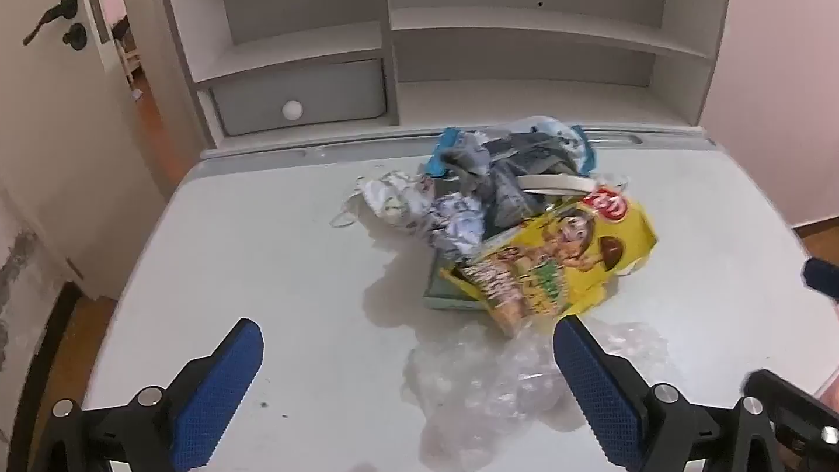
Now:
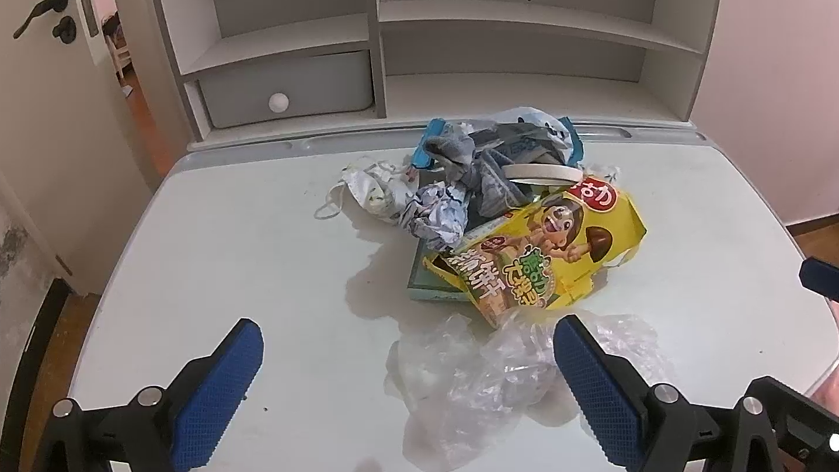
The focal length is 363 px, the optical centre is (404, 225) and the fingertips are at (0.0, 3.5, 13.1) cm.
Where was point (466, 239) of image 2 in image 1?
[482, 250]
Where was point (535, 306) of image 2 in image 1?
[549, 315]
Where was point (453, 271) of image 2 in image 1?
[469, 282]
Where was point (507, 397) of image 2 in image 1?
[522, 404]
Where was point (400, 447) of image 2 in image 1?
[416, 453]
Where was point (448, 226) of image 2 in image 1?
[465, 238]
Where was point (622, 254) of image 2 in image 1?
[633, 263]
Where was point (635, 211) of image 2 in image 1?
[646, 220]
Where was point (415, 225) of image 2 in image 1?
[433, 236]
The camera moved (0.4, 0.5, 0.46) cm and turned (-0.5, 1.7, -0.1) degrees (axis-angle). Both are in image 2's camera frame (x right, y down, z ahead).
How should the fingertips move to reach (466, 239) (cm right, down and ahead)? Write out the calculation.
Match in image 1: (482, 250)
Lens distortion: small
Without the rotation = (482, 250) rotated by (0.5, -1.7, 0.1) degrees = (471, 247)
Parallax in y = 247 − 239 = 8 px, too small to triangulate
Depth by eye ≈ 24.6 cm
Right of the camera = (x − centre x) × depth / focal length = (466 − 404) × 24.6 / 363 = 4.2 cm
Down from the camera = (y − centre y) × depth / focal length = (239 − 225) × 24.6 / 363 = 0.9 cm
Offset = (right, down, depth) − fingertips = (4.2, 0.9, 24.6) − (0.0, 3.5, 13.1) = (4.2, -2.6, 11.5) cm
Between the fingers? no
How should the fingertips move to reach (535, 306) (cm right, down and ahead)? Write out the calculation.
Match in image 1: (549, 315)
Lens distortion: small
Without the rotation = (549, 315) rotated by (0.5, -1.7, 0.1) degrees = (536, 311)
Parallax in y = 311 − 306 = 5 px, too small to triangulate
Depth by eye ≈ 21.7 cm
Right of the camera ≈ 8.4 cm
Down from the camera ≈ 5.2 cm
Offset = (right, down, depth) − fingertips = (8.4, 5.2, 21.7) − (0.0, 3.5, 13.1) = (8.4, 1.7, 8.6) cm
Between the fingers? no
